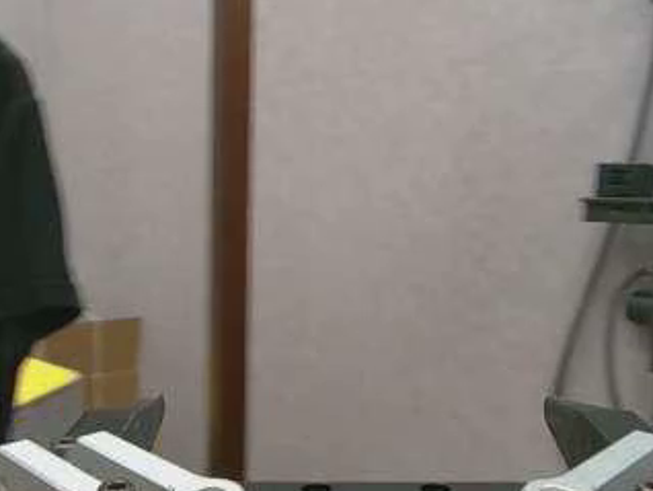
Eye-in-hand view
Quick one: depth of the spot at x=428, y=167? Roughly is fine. 1.5 m.
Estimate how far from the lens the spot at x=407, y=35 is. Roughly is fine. 1.5 m.
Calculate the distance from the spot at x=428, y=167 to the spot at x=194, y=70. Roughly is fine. 0.6 m.
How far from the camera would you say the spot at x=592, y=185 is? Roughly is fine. 1.4 m.
